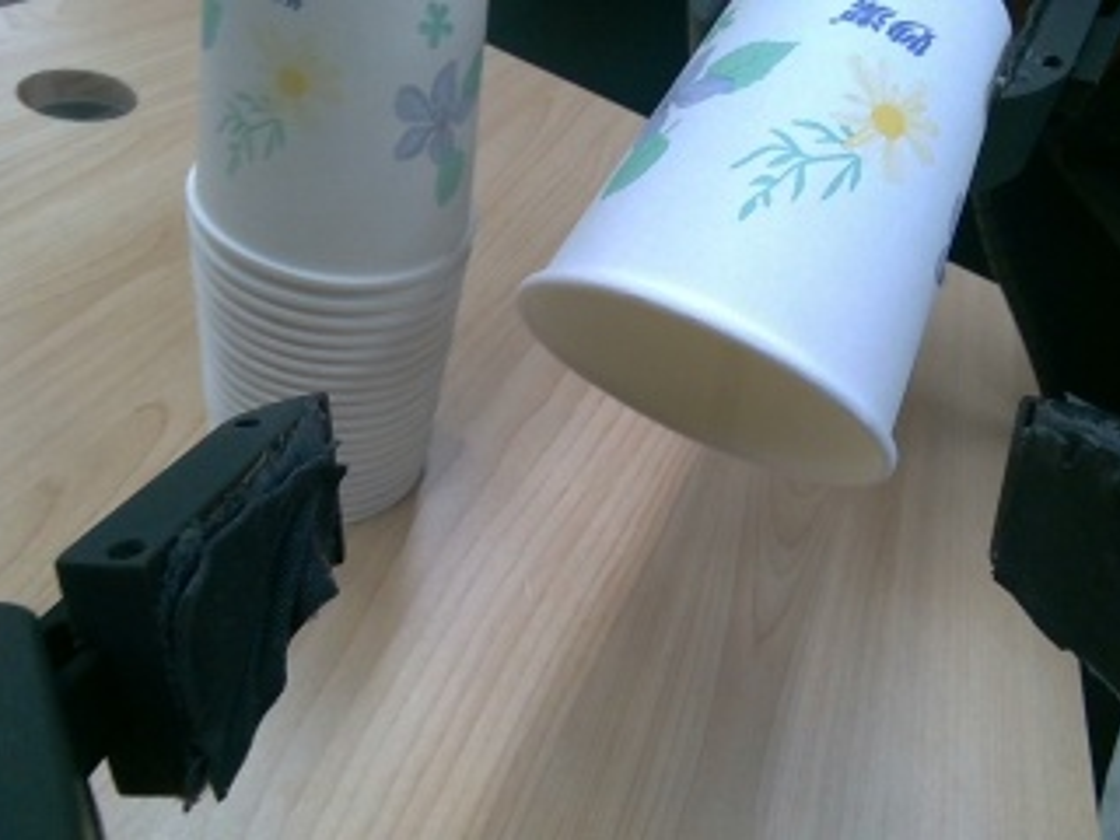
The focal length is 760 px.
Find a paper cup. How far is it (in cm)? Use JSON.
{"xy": [733, 292], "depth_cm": 10.2}
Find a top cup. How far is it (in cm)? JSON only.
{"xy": [341, 78], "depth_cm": 14.8}
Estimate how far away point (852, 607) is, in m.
0.28
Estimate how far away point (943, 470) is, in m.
0.36
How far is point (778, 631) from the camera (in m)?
0.27
